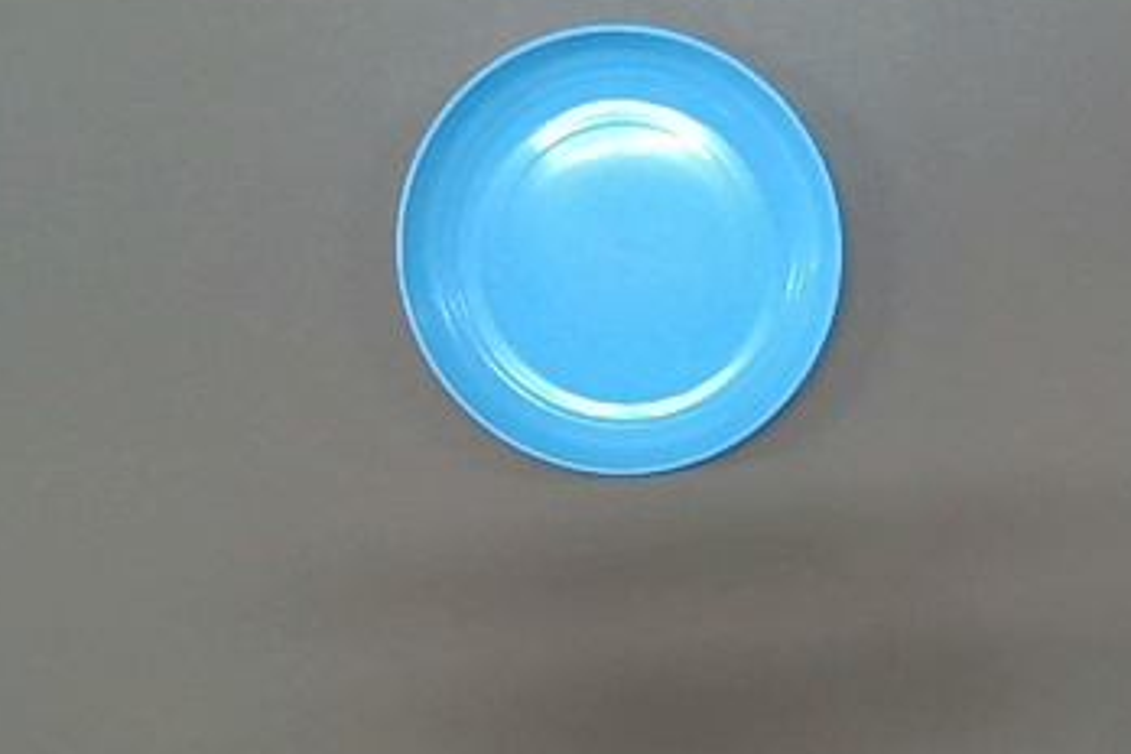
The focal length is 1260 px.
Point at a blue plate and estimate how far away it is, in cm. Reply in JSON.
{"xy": [619, 209], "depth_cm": 57.2}
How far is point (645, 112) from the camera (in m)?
0.56
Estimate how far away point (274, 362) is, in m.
0.59
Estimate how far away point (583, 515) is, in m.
0.60
